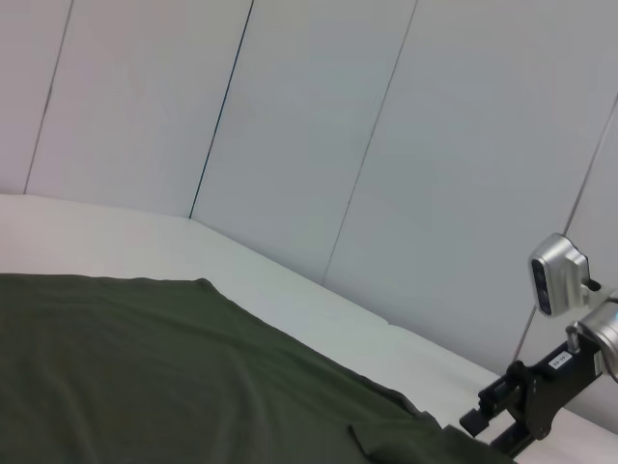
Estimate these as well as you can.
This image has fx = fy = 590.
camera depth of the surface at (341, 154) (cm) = 115
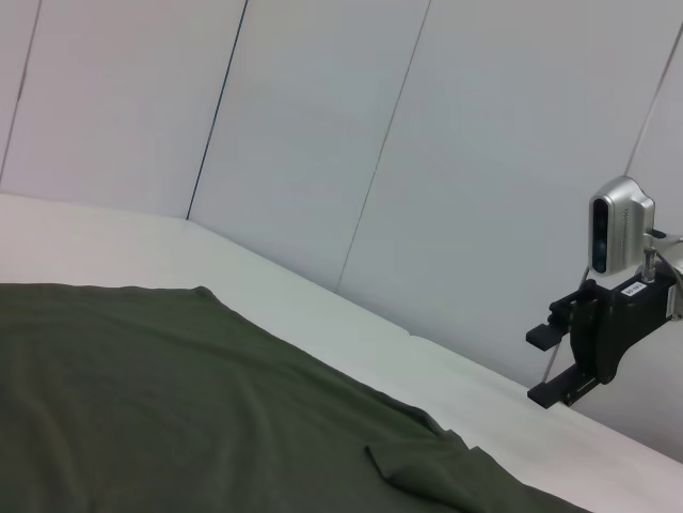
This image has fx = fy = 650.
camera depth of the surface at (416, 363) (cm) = 87
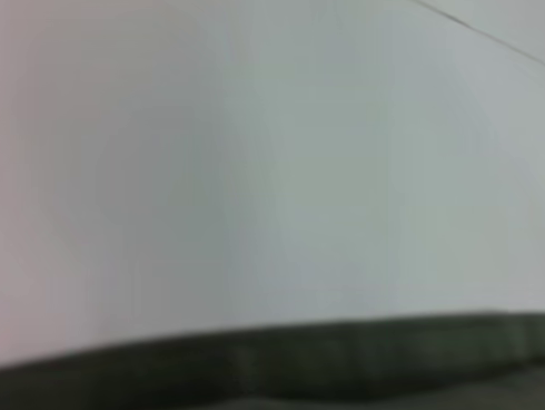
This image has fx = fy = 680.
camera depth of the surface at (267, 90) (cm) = 31
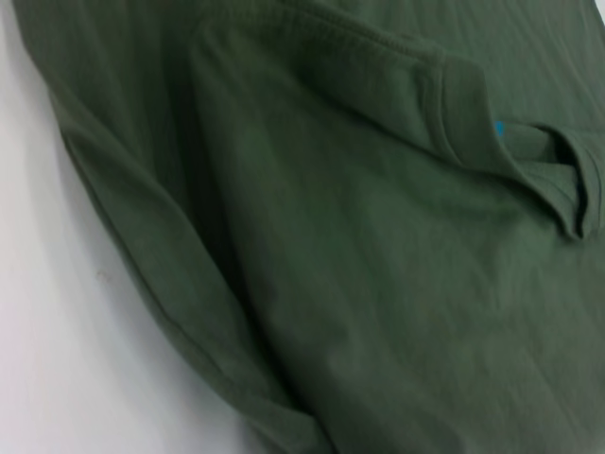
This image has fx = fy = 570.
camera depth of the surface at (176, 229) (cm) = 20
